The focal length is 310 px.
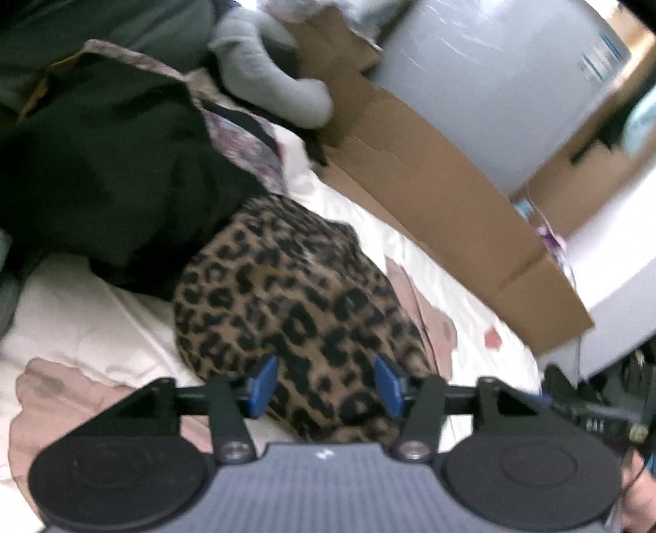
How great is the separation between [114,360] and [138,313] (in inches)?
1.99

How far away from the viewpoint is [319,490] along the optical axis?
46 mm

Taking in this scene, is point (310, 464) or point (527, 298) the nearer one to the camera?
point (310, 464)

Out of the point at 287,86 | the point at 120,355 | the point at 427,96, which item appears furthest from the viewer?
the point at 427,96

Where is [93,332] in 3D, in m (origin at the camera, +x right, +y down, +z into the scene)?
(-0.206, 0.040, 0.208)

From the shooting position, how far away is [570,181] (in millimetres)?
631

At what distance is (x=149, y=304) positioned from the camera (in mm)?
250

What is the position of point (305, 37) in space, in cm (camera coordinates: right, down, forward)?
(-4.4, -55.0, 49.7)

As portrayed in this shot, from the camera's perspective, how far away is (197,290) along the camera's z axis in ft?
0.751

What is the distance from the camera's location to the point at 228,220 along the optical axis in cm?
29.8

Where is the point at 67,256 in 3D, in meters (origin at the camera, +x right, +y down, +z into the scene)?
(-0.258, -0.031, 0.218)

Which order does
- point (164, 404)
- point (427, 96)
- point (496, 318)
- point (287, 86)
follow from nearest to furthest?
point (164, 404) → point (287, 86) → point (427, 96) → point (496, 318)

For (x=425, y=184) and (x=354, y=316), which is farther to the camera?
(x=425, y=184)

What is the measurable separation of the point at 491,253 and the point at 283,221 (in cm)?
51.0

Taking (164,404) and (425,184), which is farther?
(425,184)

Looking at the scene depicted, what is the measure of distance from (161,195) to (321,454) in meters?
0.233

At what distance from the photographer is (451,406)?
3.45 inches

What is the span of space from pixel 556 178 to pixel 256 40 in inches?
33.37

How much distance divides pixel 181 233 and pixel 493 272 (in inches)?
24.44

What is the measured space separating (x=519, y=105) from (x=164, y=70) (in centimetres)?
63.6

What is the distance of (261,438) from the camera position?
9.40 inches

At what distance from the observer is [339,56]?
1.668 ft

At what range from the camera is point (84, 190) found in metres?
0.165
